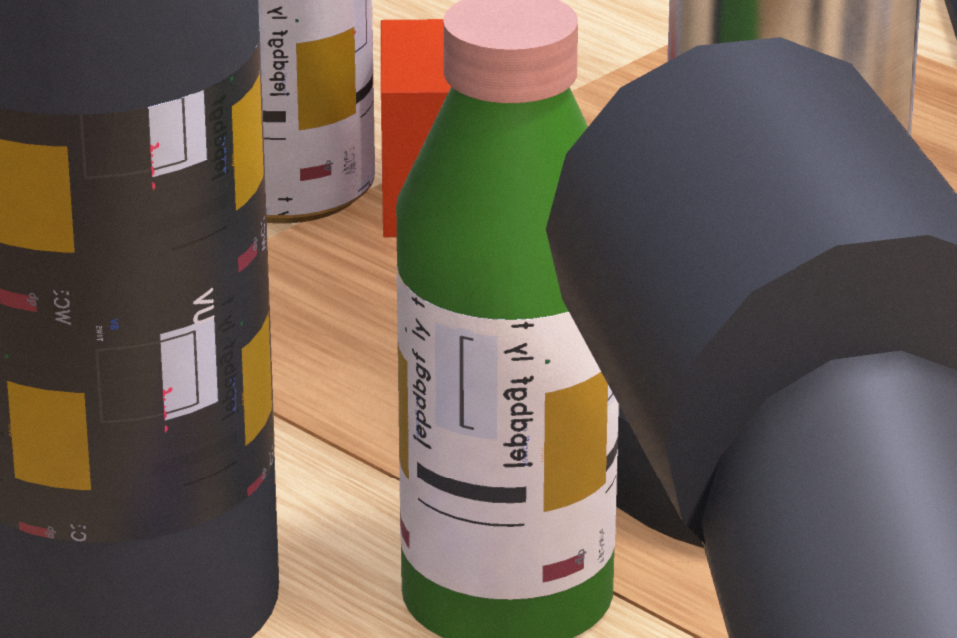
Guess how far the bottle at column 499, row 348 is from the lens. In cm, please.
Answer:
76.1 centimetres
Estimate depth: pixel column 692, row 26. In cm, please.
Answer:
79.9 centimetres
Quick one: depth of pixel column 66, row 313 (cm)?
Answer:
74.4 centimetres
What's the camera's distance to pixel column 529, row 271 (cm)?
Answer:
75.2 centimetres
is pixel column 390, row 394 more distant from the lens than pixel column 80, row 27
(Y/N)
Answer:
Y
